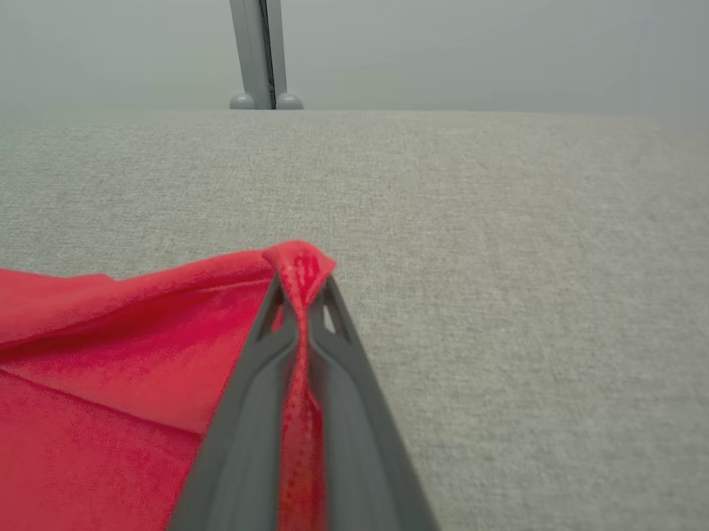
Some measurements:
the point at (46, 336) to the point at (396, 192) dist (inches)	6.9
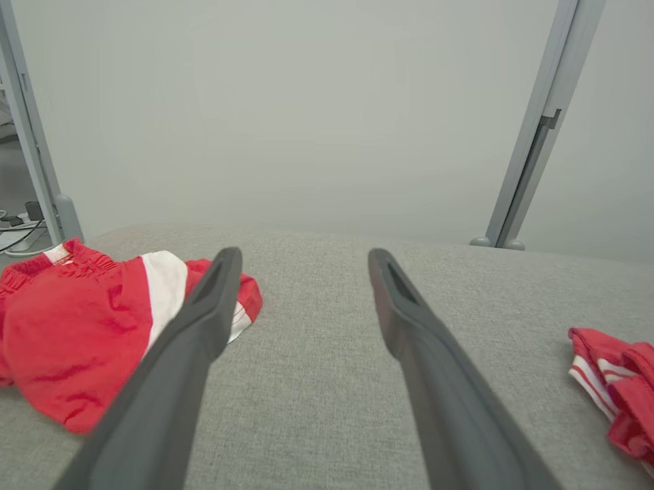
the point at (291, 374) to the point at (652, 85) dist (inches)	29.3
